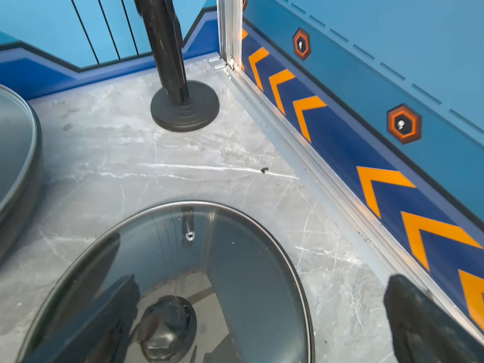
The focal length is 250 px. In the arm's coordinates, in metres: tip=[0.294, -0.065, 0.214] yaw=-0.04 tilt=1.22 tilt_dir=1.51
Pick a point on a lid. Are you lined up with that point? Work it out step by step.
Lid: at (222, 318)
Going straight down, the gripper lands at: (252, 356)
Gap right in the image ≈ -0.030 m
Gap up in the image ≈ 0.027 m
Image right, in the arm's axes = (cos(yaw), sin(yaw)) = (cos(-0.04), sin(-0.04)) = (0.999, -0.040)
Image up, in the arm's axes = (-sin(yaw), cos(yaw)) = (0.040, 0.999)
Move = gap right × image right + gap up × image up = -0.030 × (0.999, -0.040) + 0.027 × (0.040, 0.999) = (-0.029, 0.028) m
Goal = tip + move = (0.294, -0.065) + (-0.029, 0.028) = (0.265, -0.037) m
Distance to move = √((-0.029)² + 0.028²) = 0.040 m
Lined up (within 0.02 m)? 0.040 ≥ 0.02, so no
